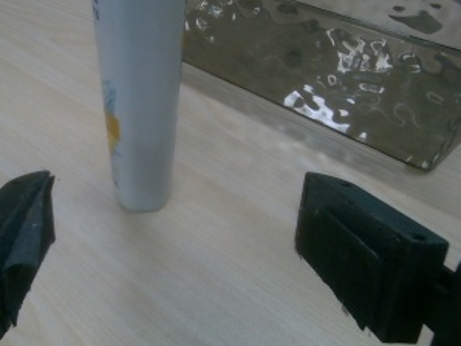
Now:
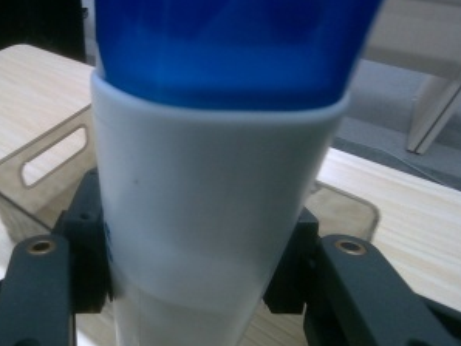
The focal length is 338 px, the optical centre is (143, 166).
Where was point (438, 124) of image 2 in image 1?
out of view
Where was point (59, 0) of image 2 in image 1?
out of view
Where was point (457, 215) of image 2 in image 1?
out of view
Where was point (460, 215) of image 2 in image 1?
out of view
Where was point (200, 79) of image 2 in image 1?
out of view
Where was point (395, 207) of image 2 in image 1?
out of view
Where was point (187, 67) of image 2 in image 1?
out of view
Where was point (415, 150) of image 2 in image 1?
out of view
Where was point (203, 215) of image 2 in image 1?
moved
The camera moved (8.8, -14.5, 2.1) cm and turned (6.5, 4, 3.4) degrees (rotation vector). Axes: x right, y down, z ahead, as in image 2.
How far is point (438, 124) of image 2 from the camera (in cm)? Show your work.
In image 1: out of view, so can't triangulate
Estimated depth ≈ 135.6 cm
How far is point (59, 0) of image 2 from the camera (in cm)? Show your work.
In image 1: out of view, so can't triangulate
Estimated depth ≈ 120.5 cm
